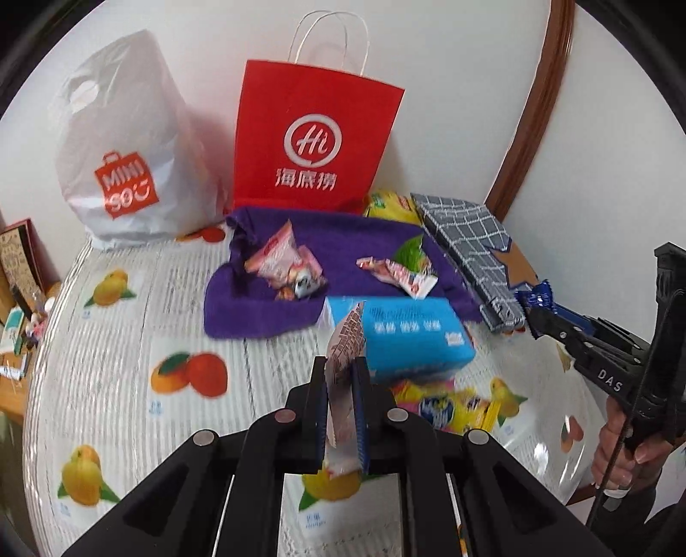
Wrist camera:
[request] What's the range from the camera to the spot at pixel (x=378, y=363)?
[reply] About 0.222 m
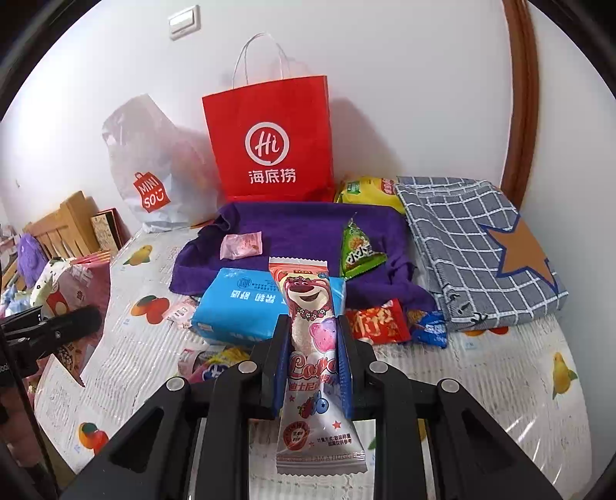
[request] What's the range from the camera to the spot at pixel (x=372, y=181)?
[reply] About 0.469 m
